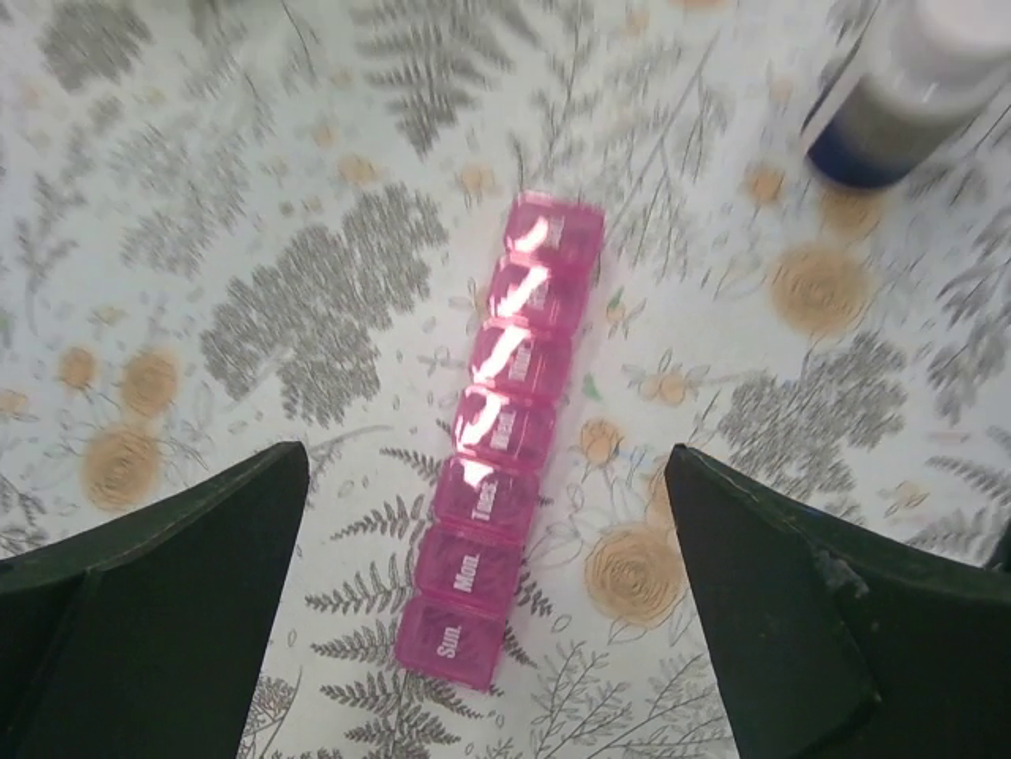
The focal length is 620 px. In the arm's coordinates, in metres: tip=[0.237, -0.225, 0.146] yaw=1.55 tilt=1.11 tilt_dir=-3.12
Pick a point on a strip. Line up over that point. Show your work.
Strip: at (507, 435)
Where the gripper would land: (508, 487)
Error right in the image ≈ 0.000 m
Error up in the image ≈ 0.021 m
Image right, in the arm's axes = (cos(yaw), sin(yaw)) = (cos(1.55), sin(1.55)) = (0.021, 1.000)
Image up, in the arm's axes = (-sin(yaw), cos(yaw)) = (-1.000, 0.021)
Move = error right × image right + error up × image up = 0.000 × (0.021, 1.000) + 0.021 × (-1.000, 0.021) = (-0.021, 0.000) m
New position = tip + move = (0.237, -0.225) + (-0.021, 0.000) = (0.216, -0.225) m
Distance to move = √((-0.021)² + 0.000²) = 0.021 m
Lined up before the move (within 0.02 m)? 0.021 ≥ 0.02, so no
